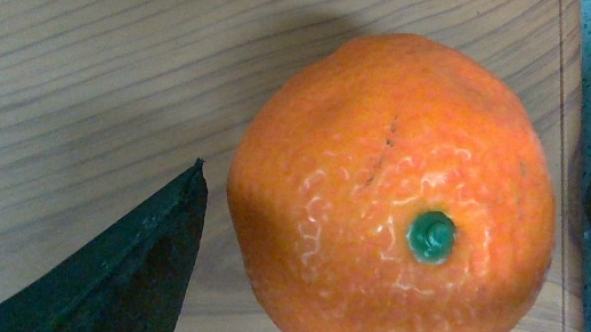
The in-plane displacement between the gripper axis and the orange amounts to 0.2 inches left and 0.8 inches up.
